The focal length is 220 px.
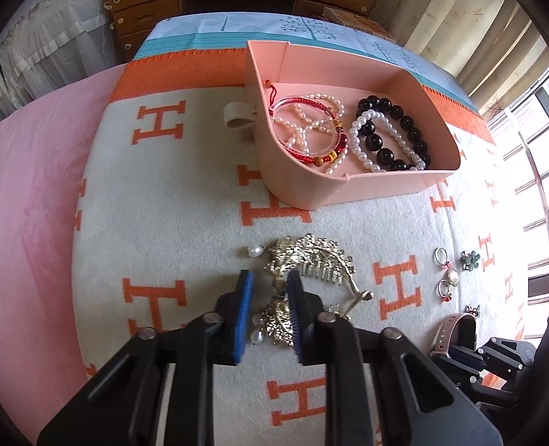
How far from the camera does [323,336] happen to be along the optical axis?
0.074m

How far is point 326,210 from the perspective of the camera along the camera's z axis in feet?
0.498

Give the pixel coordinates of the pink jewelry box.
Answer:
(346, 185)

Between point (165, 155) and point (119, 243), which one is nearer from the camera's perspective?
point (119, 243)

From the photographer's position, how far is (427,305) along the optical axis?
14.5cm

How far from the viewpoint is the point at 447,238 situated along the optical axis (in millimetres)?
165

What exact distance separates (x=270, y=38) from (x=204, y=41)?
0.281 feet

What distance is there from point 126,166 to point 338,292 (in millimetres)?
183

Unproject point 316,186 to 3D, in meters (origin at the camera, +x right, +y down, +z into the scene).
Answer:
(0.023, -0.020, 0.114)

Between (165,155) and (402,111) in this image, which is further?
(402,111)

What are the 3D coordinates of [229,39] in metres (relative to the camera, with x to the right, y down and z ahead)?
(-0.055, -0.230, 0.197)

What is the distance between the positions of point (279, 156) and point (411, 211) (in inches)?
5.25

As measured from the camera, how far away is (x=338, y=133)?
0.157 metres

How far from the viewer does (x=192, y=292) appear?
0.409ft

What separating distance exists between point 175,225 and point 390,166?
0.574 feet

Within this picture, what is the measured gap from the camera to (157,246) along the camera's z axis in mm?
128

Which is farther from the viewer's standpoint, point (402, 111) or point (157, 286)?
point (402, 111)

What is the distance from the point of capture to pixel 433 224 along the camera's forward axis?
166 mm
